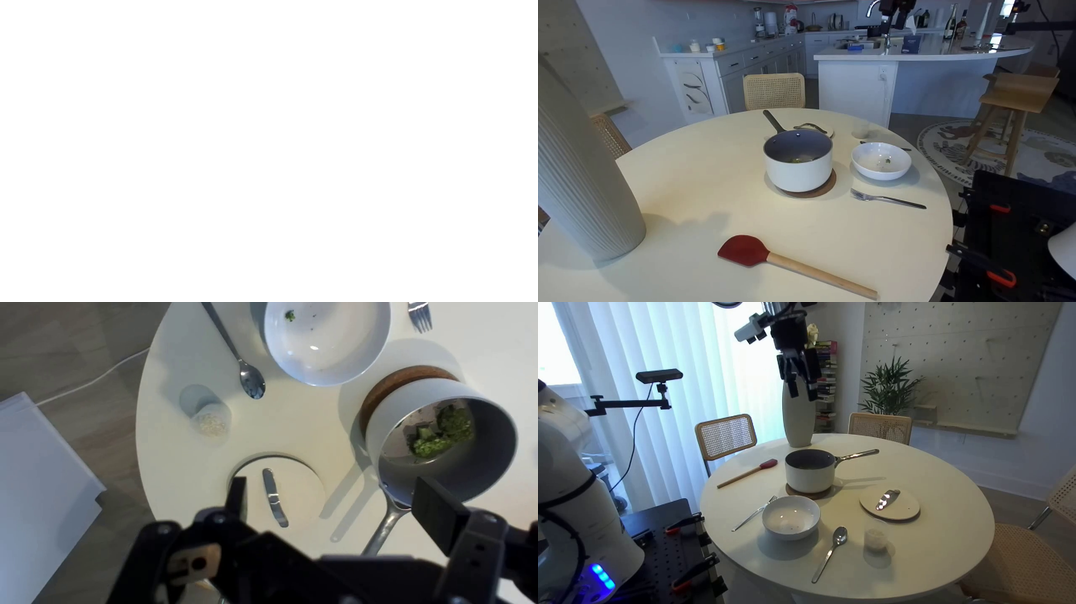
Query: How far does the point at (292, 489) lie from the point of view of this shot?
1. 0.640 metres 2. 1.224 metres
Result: 1. 0.640 metres
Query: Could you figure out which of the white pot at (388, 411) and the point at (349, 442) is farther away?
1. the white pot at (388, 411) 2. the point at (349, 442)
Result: 2. the point at (349, 442)
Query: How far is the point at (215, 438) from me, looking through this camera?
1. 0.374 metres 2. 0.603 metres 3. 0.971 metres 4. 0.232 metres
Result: 2. 0.603 metres
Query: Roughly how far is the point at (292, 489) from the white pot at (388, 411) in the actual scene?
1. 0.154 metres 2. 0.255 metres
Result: 2. 0.255 metres
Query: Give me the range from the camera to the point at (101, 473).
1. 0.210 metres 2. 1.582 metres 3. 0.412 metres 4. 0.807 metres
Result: 2. 1.582 metres
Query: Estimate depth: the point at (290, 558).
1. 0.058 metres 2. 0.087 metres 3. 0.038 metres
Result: 2. 0.087 metres
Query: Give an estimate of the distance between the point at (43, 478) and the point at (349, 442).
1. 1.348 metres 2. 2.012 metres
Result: 1. 1.348 metres
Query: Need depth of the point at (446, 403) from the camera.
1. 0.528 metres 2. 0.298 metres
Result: 1. 0.528 metres
